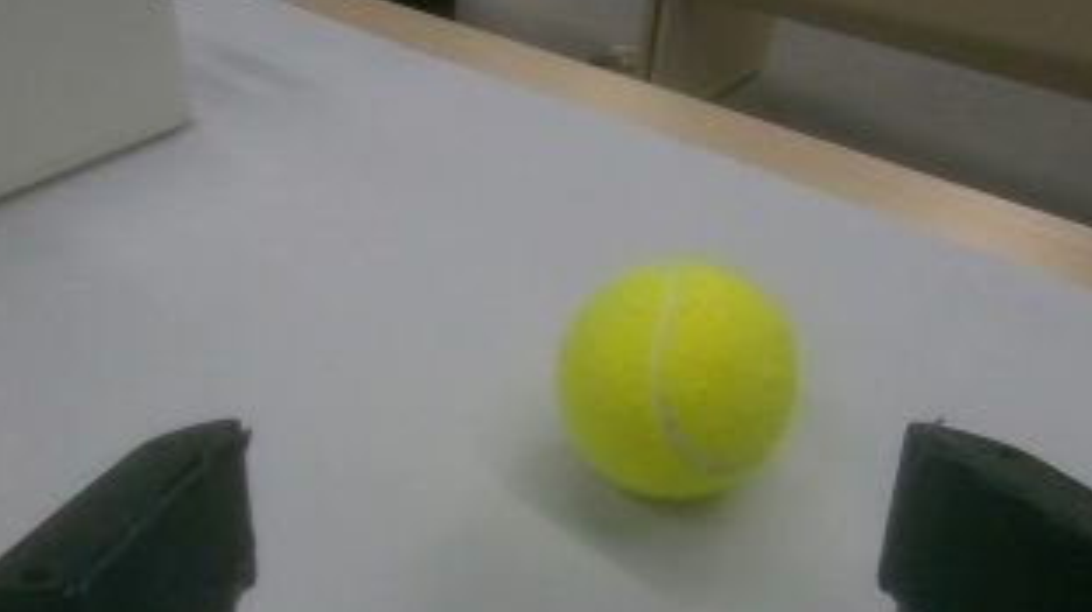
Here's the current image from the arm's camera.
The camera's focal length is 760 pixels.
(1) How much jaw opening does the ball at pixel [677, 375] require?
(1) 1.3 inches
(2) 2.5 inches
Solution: 2
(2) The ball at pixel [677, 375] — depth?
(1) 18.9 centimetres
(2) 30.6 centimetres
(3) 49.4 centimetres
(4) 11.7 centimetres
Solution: 1
